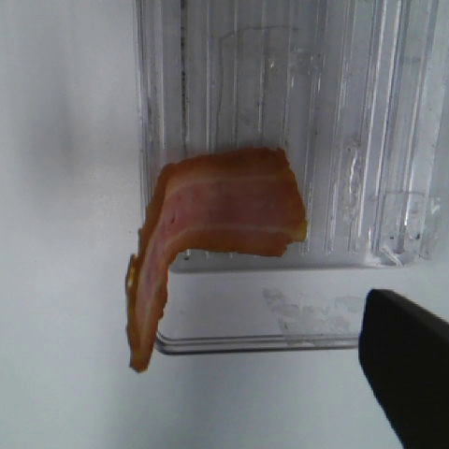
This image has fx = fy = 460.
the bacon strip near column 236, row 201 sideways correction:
Right 1.1 inches.
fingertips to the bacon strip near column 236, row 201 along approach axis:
3.4 inches.
